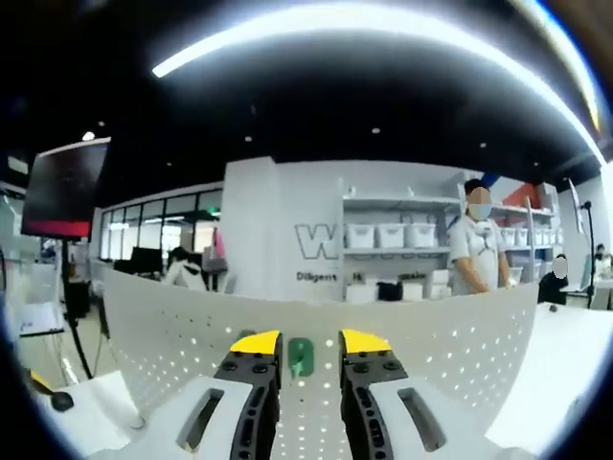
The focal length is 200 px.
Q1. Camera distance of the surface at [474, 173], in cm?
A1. 239.3 cm

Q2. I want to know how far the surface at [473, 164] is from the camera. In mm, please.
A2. 2355 mm

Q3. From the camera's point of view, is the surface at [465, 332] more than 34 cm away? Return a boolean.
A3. false

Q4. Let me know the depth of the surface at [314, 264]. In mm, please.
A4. 2687 mm

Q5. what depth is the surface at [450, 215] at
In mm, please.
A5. 2396 mm

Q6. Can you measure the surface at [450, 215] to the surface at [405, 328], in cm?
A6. 297.3 cm

